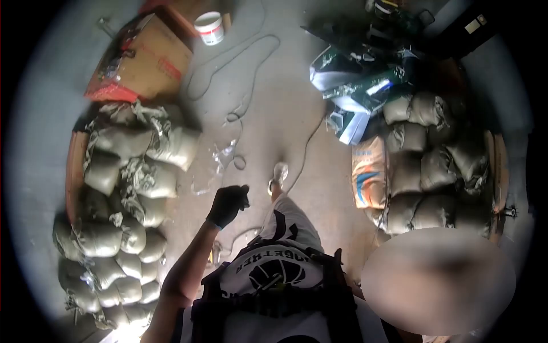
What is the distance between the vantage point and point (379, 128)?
119.4 centimetres

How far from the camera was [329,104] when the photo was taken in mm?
1392

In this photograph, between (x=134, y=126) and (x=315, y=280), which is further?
(x=134, y=126)

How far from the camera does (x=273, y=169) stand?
142.6cm

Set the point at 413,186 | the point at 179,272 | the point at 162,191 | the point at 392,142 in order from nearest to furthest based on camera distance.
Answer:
1. the point at 179,272
2. the point at 413,186
3. the point at 392,142
4. the point at 162,191

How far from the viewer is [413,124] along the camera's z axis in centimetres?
104.9

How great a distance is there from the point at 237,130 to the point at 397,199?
56.68 inches

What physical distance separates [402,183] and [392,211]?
0.235 meters

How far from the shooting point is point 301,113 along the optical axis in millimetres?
1460

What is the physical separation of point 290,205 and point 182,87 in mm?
1501

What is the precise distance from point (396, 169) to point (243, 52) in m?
1.801

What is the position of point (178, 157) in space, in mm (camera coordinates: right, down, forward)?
(-768, -130, 1298)

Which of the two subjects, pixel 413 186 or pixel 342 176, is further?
pixel 342 176

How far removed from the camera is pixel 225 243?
1387mm

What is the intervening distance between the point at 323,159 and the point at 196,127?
45.54 inches

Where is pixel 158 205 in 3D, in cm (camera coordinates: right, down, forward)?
(-99.2, 27.8, 129.0)

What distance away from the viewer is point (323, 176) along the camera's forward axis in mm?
1431

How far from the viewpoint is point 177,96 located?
1.392 m

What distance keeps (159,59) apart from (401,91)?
2.063m

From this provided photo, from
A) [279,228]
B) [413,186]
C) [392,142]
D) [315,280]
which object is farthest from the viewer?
[392,142]

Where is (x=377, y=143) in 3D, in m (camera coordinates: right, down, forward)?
(0.827, -0.236, 1.172)

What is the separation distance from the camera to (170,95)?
50.48 inches
